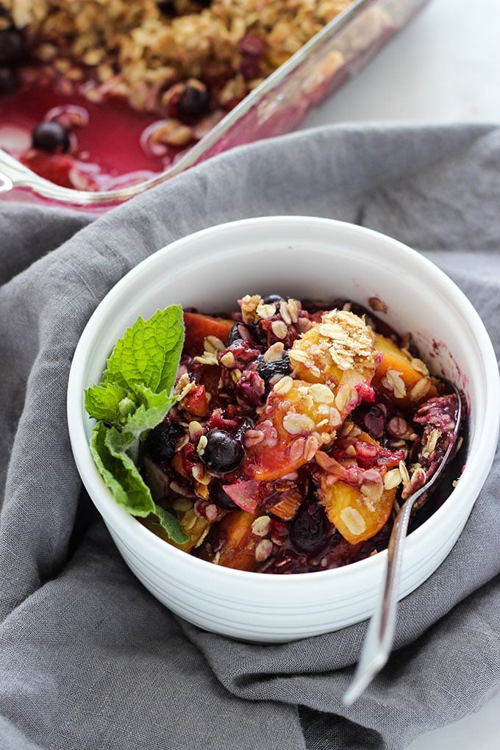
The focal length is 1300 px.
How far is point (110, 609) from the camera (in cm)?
40.1
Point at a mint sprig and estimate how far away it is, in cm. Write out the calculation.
Location: (137, 410)
Edges: (125, 509), (145, 320)
Size in the image = √((145 − 125)² + (509 − 320)²) = 190 px
Real size ≈ 5.4 cm
Depth = focal length × real size ÷ size in the image = 1300 × 5.4 ÷ 190 = 36.9 cm
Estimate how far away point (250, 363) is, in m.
0.391
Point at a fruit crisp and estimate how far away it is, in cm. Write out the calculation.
Location: (295, 437)
Edges: (151, 490), (441, 380)
Size in the image = √((441 − 151)² + (490 − 380)²) = 310 px
Real size ≈ 9.0 cm
Depth = focal length × real size ÷ size in the image = 1300 × 9.0 ÷ 310 = 37.7 cm
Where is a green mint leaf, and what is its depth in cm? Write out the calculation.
Location: (129, 479)
Edges: (93, 429), (180, 544)
Size in the image = √((180 − 93)² + (544 − 429)²) = 144 px
Real size ≈ 4.0 cm
Depth = focal length × real size ÷ size in the image = 1300 × 4.0 ÷ 144 = 36.1 cm
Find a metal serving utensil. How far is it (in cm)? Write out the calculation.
Location: (390, 586)
Edges: (349, 705), (455, 387)
Size in the image = √((455 − 349)² + (705 − 387)²) = 335 px
Real size ≈ 8.2 cm
Depth = focal length × real size ÷ size in the image = 1300 × 8.2 ÷ 335 = 31.8 cm
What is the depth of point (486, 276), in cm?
46.2
